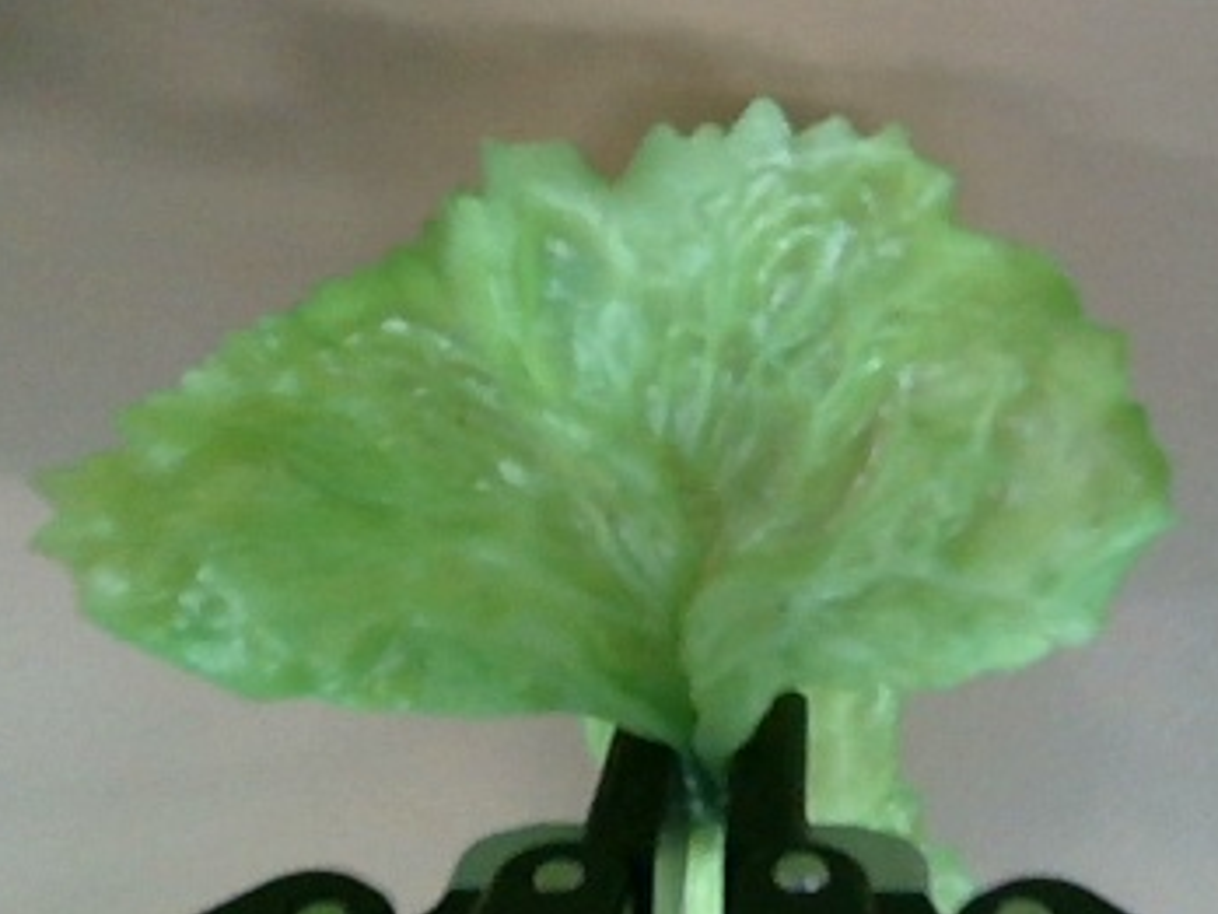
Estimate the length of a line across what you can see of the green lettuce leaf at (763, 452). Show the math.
Physical size ≈ 9.6 cm
Endpoints: (227, 340), (1155, 535)
Size in the image = sqrt((1155 - 227)^2 + (535 - 340)^2) = 948 px
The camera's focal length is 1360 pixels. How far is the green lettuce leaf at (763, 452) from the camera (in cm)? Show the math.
Depth = focal length * physical size / size in the image = 1360 * 9.6 / 948 = 13.8 cm
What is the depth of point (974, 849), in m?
0.23
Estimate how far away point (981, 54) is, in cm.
14.3
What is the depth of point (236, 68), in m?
0.14
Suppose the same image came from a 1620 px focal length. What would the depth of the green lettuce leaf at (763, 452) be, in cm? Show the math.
Depth = focal length * physical size / size in the image = 1620 * 9.6 / 948 = 16.4 cm
